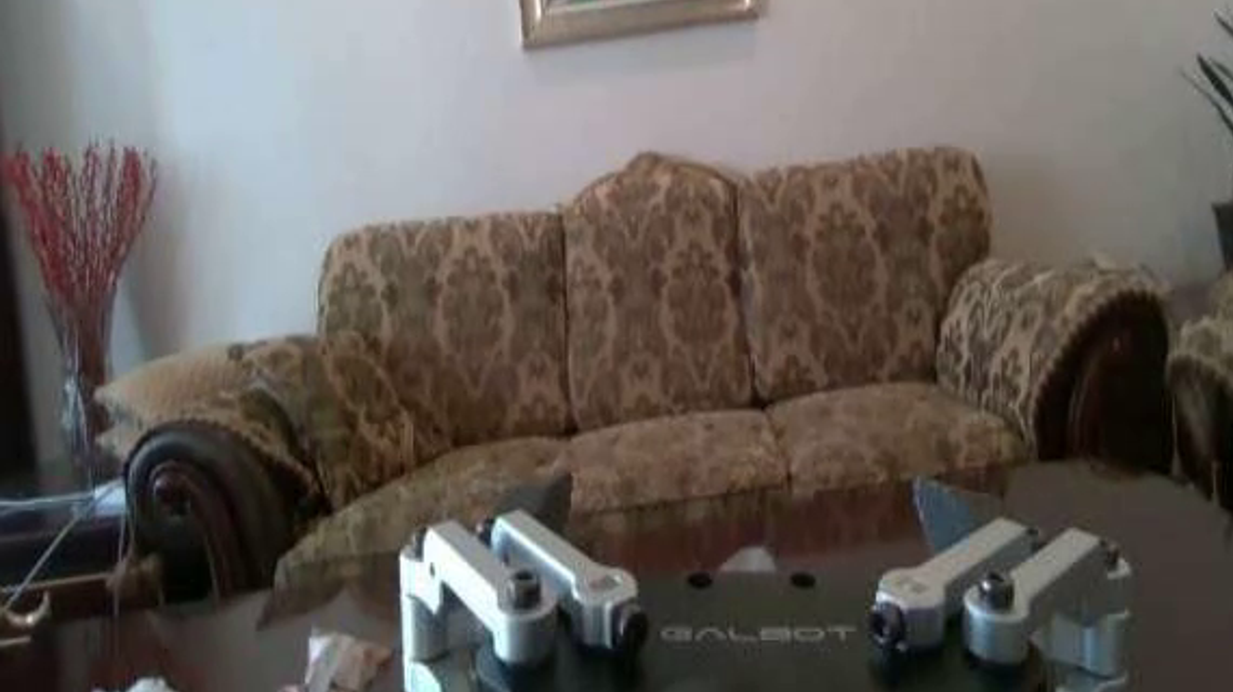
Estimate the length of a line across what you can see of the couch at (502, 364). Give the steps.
Real span ≈ 258.1 cm
Edges: (111, 417), (1147, 278)
Span in the image = √((1147 - 111)² + (417 - 278)²) = 1045 px
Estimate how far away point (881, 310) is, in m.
2.002
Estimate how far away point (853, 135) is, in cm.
236.0
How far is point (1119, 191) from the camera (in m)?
2.351
